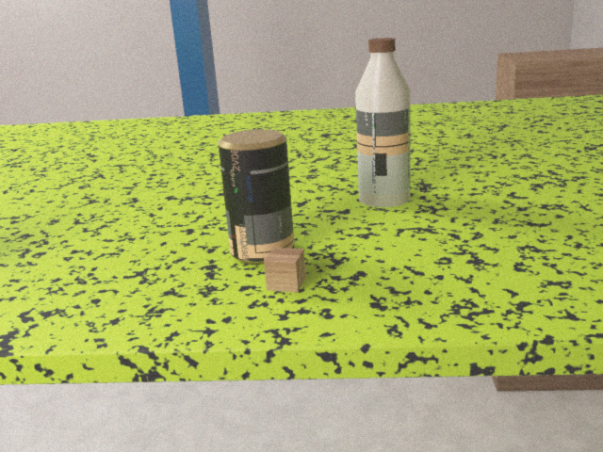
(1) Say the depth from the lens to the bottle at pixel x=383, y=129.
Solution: Around 28.6 inches.
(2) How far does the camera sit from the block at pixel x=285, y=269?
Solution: I'd say 22.3 inches.
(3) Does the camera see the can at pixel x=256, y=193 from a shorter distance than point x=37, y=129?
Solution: yes
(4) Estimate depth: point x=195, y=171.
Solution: Point x=195, y=171 sits about 37.5 inches away.
